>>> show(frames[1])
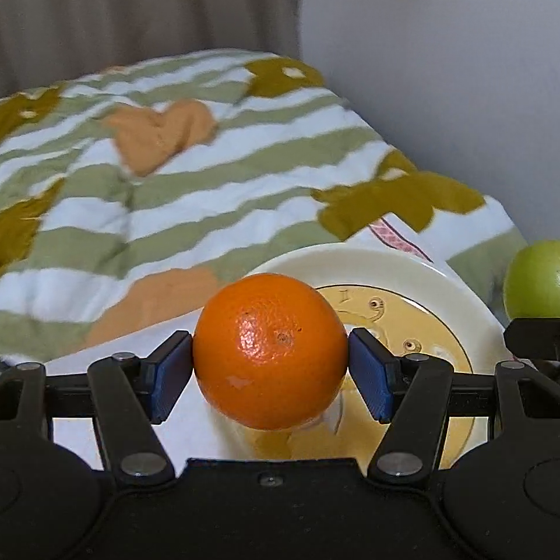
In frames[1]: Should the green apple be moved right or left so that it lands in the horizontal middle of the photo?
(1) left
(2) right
1
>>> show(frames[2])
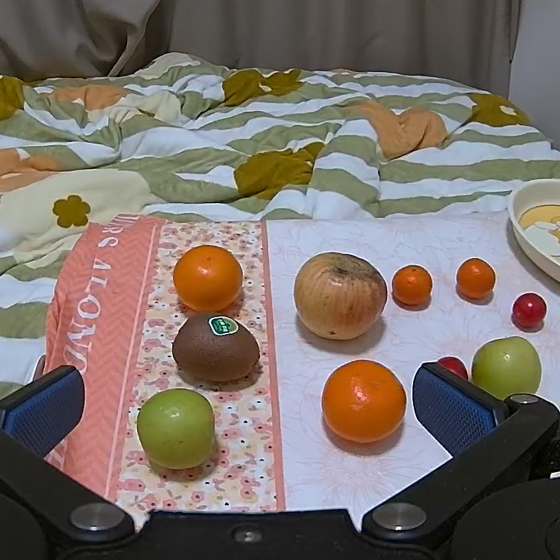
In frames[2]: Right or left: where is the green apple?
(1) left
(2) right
1
